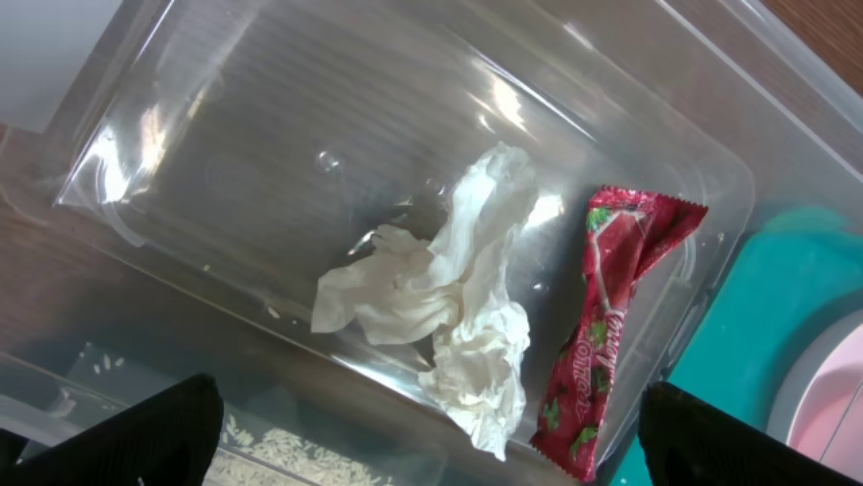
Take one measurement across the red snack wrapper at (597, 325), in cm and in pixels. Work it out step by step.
True span ≈ 13.6 cm
Edge pixels: (543, 454), (653, 193)
Span in the image = √((653 − 543)² + (454 − 193)²) = 283 px
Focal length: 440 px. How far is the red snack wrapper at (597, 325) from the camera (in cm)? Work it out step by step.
Distance = focal length × true span / span in the image = 440 × 13.6 / 283 = 21.1 cm
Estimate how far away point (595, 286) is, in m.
0.208
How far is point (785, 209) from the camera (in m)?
0.260
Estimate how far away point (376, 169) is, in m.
0.212
